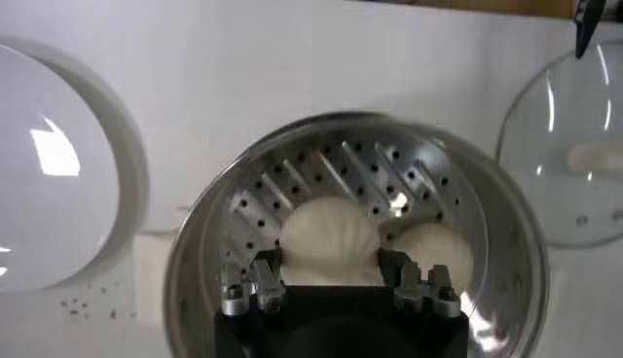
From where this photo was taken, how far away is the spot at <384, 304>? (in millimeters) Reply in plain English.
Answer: Relative to the camera, the spot at <384, 304> sits at a depth of 154 mm.
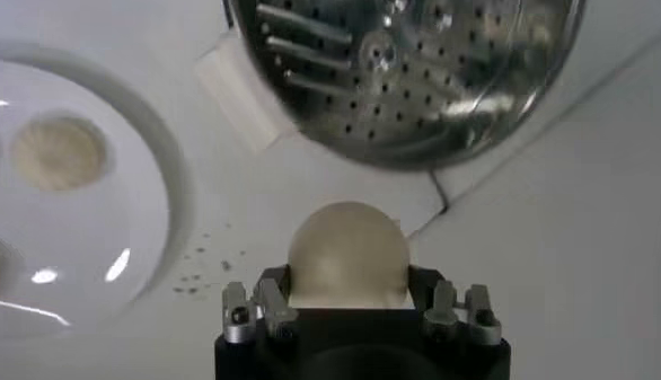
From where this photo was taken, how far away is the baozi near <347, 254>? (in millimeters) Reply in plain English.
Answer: Relative to the camera, the baozi near <347, 254> sits at a depth of 218 mm.
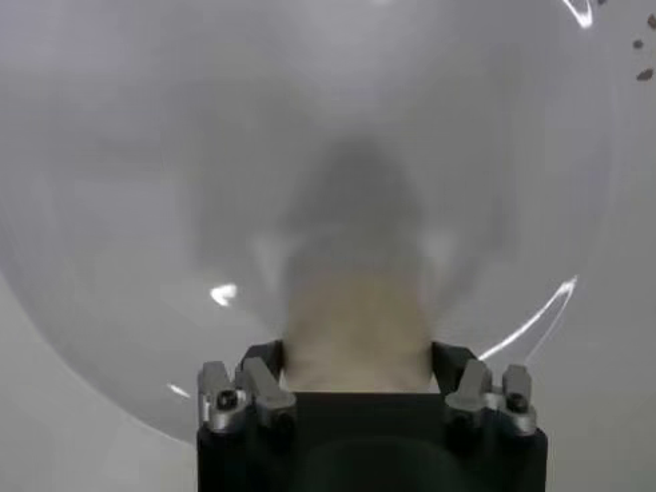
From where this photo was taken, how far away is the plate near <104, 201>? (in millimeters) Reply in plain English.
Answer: Relative to the camera, the plate near <104, 201> sits at a depth of 225 mm.
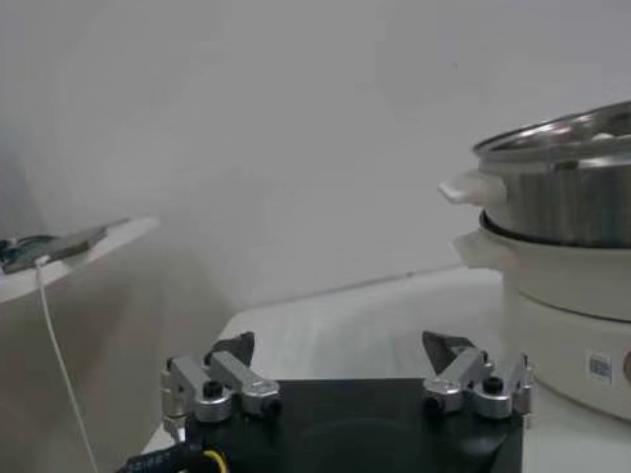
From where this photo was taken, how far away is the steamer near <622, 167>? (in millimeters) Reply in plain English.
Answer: Relative to the camera, the steamer near <622, 167> sits at a depth of 261 mm.
